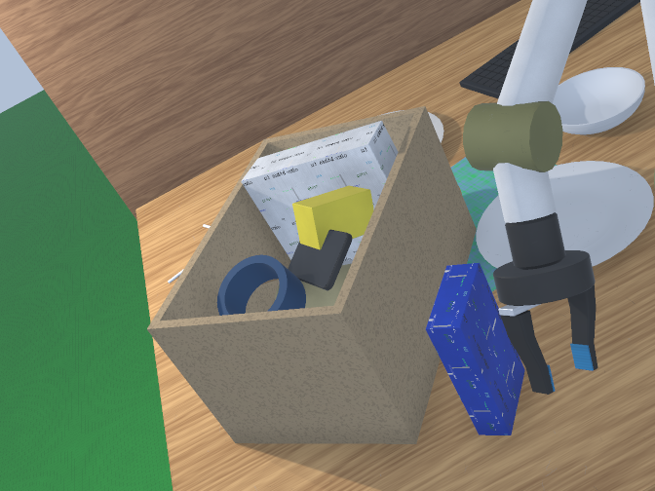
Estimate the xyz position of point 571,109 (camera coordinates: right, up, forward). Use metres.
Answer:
(0.396, 0.220, 1.340)

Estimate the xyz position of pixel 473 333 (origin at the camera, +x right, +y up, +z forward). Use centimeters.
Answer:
(14.9, -9.0, 84.8)

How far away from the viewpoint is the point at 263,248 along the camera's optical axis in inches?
46.35

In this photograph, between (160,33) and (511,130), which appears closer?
(511,130)

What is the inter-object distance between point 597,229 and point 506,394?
311mm

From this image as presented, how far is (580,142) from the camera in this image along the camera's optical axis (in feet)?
4.19

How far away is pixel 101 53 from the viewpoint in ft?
5.21

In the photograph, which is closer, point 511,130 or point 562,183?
point 511,130

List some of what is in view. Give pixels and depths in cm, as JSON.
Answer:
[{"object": "box", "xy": [333, 214], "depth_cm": 101.3}, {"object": "phone", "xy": [321, 260], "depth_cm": 99.6}]

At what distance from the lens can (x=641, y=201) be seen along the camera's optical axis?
3.594 feet

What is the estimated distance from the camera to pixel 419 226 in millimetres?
1041

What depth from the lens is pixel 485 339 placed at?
0.88 metres

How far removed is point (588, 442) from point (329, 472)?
0.992 ft

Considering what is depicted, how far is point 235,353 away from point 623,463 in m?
0.43

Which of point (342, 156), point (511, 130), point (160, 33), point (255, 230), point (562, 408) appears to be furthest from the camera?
point (160, 33)

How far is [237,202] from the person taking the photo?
1135 mm

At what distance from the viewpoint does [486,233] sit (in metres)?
1.18

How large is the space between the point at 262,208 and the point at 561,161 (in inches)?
18.28
